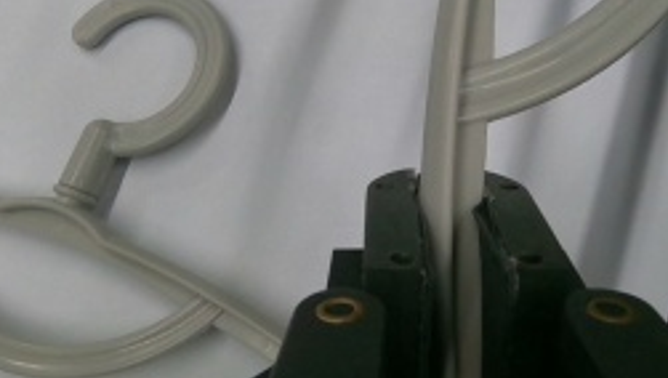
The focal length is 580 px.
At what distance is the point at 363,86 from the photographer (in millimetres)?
187

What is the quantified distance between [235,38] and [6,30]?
8.8 centimetres

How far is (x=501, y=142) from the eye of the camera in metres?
0.173

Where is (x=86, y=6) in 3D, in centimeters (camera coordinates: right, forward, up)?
(-8.9, 21.6, 6.6)

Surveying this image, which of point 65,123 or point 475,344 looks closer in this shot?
point 475,344

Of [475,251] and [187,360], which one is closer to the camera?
[475,251]

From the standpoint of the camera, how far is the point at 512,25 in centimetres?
18.1

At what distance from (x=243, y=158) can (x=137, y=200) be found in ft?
0.123

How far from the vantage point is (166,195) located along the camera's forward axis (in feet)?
0.628

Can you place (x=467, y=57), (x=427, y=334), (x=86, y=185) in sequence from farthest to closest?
(x=86, y=185), (x=467, y=57), (x=427, y=334)

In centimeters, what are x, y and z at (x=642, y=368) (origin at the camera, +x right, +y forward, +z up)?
(3.3, 5.9, -1.9)

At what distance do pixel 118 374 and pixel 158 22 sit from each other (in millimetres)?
118

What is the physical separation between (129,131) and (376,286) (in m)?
0.137

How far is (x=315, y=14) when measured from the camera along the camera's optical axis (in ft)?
0.643

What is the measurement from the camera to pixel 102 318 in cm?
18.6

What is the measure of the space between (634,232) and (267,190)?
0.364ft

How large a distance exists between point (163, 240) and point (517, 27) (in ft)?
0.433

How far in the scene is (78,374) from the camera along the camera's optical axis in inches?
6.99

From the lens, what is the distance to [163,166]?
19.4 centimetres

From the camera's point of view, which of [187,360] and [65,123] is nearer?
[187,360]

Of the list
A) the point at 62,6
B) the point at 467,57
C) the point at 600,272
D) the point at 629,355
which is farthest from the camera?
the point at 62,6

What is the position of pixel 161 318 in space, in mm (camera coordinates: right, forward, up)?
(-53, 182, -40)

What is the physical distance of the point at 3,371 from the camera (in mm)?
186
